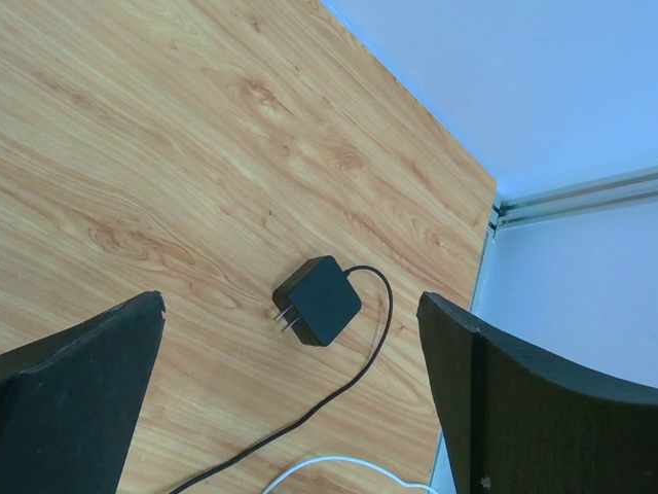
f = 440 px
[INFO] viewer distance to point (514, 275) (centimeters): 64.4
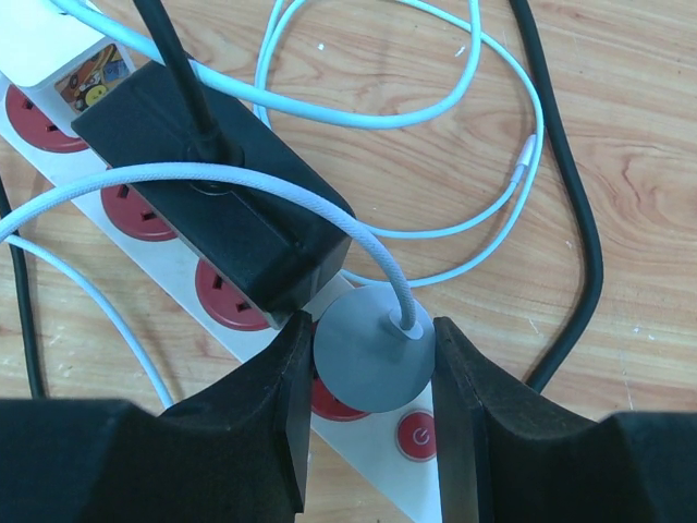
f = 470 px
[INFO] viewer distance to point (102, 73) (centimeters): 14.8
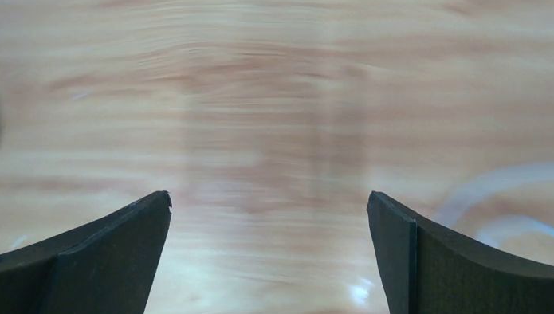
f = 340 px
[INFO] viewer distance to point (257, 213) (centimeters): 29.7
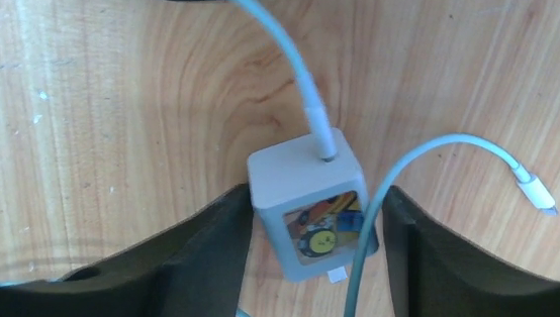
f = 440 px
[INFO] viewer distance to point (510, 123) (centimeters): 15.5
